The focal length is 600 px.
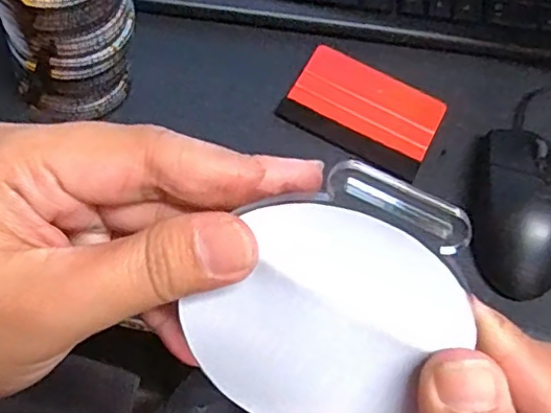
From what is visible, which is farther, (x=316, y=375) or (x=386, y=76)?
(x=386, y=76)

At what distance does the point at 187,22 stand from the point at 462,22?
20.0 cm

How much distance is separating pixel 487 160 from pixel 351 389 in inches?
11.09

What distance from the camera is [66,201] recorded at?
0.147m

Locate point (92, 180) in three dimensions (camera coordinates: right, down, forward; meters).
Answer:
(-0.046, -0.007, 0.144)

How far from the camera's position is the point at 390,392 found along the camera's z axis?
0.165 metres

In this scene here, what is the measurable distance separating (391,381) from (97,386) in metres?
0.499

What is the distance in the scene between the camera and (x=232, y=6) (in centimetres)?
43.9

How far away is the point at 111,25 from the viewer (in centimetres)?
33.3

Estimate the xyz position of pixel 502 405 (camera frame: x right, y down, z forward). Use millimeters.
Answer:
(51, 47, 150)

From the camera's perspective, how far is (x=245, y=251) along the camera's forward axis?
0.142 m

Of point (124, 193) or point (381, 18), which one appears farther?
point (381, 18)

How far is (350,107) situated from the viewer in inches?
17.08

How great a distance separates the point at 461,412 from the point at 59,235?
0.353 feet

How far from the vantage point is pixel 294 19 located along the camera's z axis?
45.2cm

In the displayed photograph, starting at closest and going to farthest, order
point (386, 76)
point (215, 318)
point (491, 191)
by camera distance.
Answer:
1. point (215, 318)
2. point (491, 191)
3. point (386, 76)

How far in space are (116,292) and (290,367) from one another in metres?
0.055

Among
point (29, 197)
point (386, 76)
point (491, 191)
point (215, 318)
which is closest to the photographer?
point (29, 197)

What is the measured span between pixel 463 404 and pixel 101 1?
0.868 ft

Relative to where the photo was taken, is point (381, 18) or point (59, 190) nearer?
point (59, 190)

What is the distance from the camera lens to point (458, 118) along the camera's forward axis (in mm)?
451

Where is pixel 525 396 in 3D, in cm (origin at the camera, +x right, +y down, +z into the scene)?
(5.7, 4.5, 15.2)

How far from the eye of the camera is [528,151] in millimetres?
419
